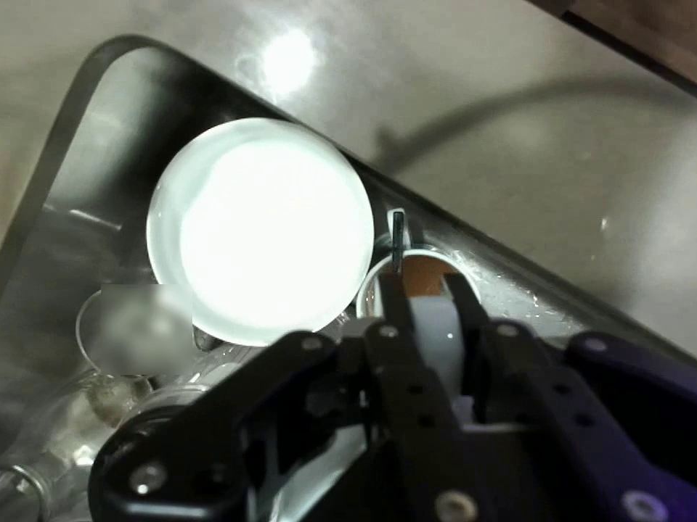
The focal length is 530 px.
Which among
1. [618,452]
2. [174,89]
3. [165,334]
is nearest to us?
[618,452]

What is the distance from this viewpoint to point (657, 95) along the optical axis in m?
0.235

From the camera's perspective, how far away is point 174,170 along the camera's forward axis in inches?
14.53

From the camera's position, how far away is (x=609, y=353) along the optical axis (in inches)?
4.68

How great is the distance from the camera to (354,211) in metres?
0.374

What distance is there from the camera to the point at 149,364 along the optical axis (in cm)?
41.8

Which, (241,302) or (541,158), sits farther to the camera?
(241,302)

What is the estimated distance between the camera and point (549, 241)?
24.8cm

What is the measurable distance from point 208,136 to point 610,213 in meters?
0.258

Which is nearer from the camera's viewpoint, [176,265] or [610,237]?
[610,237]

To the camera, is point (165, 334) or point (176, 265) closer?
point (176, 265)

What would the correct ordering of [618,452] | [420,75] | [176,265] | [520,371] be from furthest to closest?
[176,265] > [420,75] > [520,371] > [618,452]

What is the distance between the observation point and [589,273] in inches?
9.79

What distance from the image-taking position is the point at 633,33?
3.467ft

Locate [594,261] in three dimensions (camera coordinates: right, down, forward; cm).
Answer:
(11.2, 0.0, 24.8)

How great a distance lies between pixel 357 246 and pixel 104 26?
0.203 metres

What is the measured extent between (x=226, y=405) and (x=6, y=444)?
35.3 centimetres

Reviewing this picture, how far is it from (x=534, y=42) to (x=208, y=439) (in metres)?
0.220

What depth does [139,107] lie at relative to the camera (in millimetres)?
332

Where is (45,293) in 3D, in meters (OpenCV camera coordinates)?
(-0.199, 0.022, 0.342)

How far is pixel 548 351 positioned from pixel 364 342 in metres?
0.042

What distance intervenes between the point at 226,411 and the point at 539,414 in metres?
0.056

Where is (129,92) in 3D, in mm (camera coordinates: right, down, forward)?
(-128, -99, 308)
